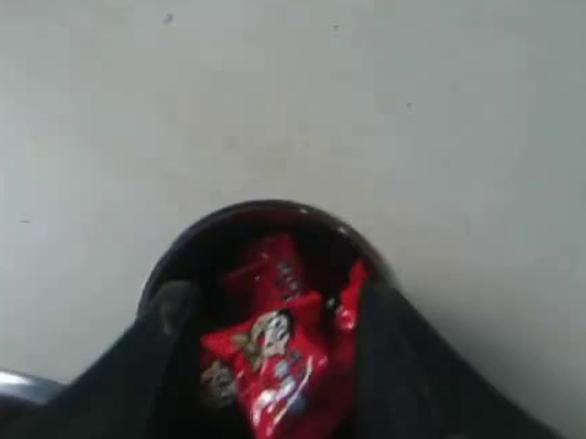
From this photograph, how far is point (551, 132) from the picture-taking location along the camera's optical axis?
254mm

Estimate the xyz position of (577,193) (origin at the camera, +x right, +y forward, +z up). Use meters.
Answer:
(0.103, 0.246, 0.010)

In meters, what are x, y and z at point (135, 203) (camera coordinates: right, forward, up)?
(-0.060, 0.254, 0.006)

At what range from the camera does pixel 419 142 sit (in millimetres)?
256

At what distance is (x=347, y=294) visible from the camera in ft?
0.563

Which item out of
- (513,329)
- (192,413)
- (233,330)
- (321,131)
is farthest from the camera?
(321,131)

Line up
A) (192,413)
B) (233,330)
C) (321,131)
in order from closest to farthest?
(192,413), (233,330), (321,131)

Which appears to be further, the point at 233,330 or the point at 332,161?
the point at 332,161

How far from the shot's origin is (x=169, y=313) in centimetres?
10.2

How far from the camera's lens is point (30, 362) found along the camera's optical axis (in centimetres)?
23.9

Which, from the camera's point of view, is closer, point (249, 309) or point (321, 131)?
point (249, 309)

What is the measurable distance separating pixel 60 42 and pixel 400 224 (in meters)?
0.160

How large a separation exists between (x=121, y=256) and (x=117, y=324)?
0.024m

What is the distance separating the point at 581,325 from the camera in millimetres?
233

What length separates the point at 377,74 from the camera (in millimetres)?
265

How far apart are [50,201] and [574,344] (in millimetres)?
193

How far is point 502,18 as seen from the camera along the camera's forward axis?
10.65 inches

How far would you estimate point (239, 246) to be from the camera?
0.182 metres

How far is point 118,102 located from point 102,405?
0.206 metres

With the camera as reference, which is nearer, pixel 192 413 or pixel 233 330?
pixel 192 413

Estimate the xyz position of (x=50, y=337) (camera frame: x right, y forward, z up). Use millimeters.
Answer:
(-85, 241, -41)

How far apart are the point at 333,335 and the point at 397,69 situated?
0.137 meters

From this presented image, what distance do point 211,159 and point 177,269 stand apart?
0.093m
